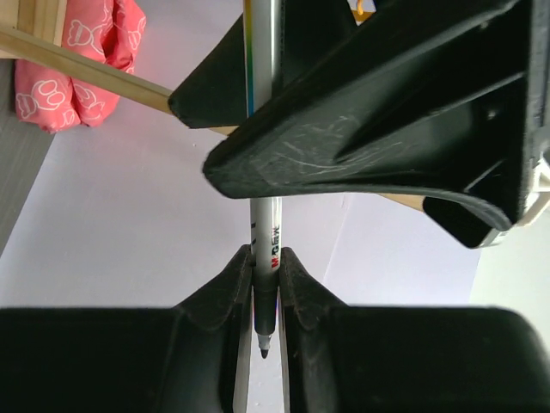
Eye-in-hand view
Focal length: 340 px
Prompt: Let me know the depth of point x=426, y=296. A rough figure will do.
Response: The depth is 30 inches.

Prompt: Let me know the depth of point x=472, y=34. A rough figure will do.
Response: The depth is 3 inches.

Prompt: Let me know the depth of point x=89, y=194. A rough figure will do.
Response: The depth is 25 inches.

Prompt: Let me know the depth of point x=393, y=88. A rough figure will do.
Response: The depth is 3 inches.

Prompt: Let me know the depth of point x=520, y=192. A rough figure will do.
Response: The depth is 4 inches.

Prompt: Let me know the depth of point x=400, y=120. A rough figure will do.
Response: The depth is 4 inches.

